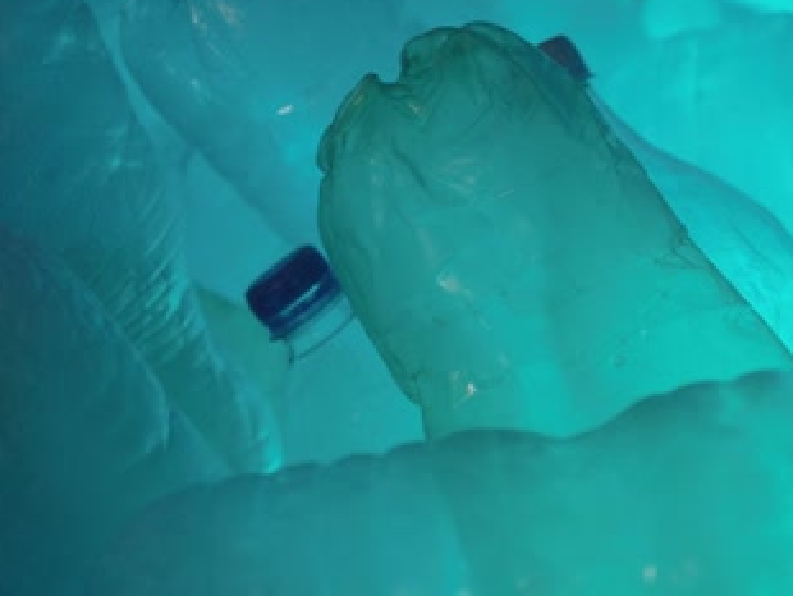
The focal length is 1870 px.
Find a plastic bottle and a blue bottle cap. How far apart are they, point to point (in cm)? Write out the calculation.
Plastic bottle: at (520, 244), depth ~ 55.2 cm
Blue bottle cap: at (292, 290), depth ~ 56.9 cm
Difference across the image ~ 6.9 cm
Depth difference = 56.9 - 55.2 = 1.7 cm
Distance = sqrt(difference across the image**2 + depth difference**2) = sqrt(6.9**2 + 1.7**2) = 7.1 cm
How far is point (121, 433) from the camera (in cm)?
56.9
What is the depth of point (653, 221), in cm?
55.2
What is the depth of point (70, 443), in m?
0.56
